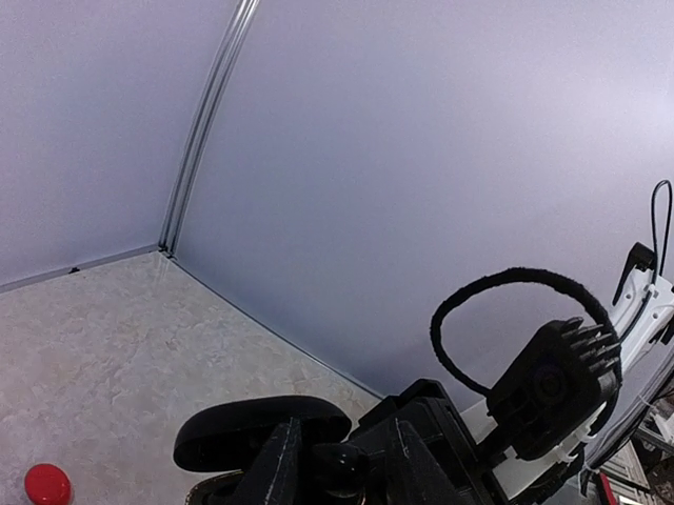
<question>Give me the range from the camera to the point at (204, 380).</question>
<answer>I'd say 48.2 cm.</answer>
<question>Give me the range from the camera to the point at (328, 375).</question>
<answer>I'd say 61.1 cm.</answer>
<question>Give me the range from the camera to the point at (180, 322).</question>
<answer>I'd say 56.8 cm.</answer>
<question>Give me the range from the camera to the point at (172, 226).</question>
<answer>I'd say 78.2 cm.</answer>
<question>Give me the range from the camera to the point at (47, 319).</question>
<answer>I'd say 42.3 cm.</answer>
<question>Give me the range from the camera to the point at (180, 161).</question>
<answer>I'd say 72.3 cm.</answer>
